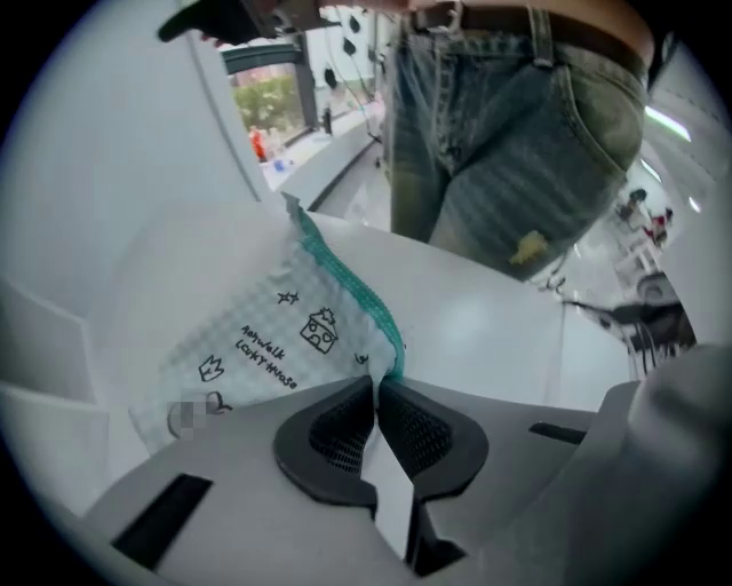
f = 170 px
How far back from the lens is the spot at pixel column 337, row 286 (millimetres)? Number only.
128
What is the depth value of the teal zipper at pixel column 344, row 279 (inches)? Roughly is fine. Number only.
5
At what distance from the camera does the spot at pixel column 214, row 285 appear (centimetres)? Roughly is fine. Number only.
13
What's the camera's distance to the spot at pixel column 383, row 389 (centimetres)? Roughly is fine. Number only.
10
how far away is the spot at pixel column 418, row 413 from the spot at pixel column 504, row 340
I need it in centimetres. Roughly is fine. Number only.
12
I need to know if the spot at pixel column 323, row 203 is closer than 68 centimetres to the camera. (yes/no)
no
